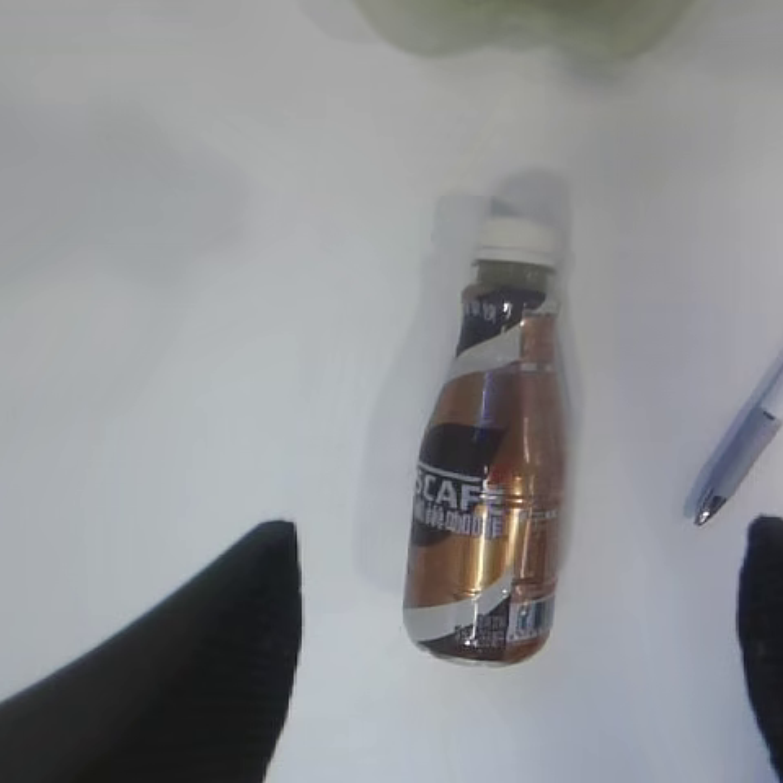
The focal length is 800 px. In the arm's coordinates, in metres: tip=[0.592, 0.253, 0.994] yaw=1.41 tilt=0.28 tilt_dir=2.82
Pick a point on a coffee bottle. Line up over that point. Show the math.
Coffee bottle: at (491, 491)
Spot straight below the gripper: (493, 409)
Error right in the picture ≈ 0.000 m
Error up in the picture ≈ -0.028 m
Picture right, in the arm's axes = (cos(yaw), sin(yaw)) = (cos(1.41), sin(1.41)) = (0.160, 0.987)
Picture up, in the arm's axes = (-sin(yaw), cos(yaw)) = (-0.987, 0.160)
Move = error right * picture right + error up * picture up = 0.000 * (0.160, 0.987) + (-0.028) * (-0.987, 0.160) = (0.028, -0.004) m
New position = tip + move = (0.592, 0.253) + (0.028, -0.004) = (0.620, 0.249) m
Distance to move = sqrt(0.028^2 + (-0.004)^2) = 0.028 m
Lined up before the move (within 0.02 m)? 0.028 >= 0.02, so no
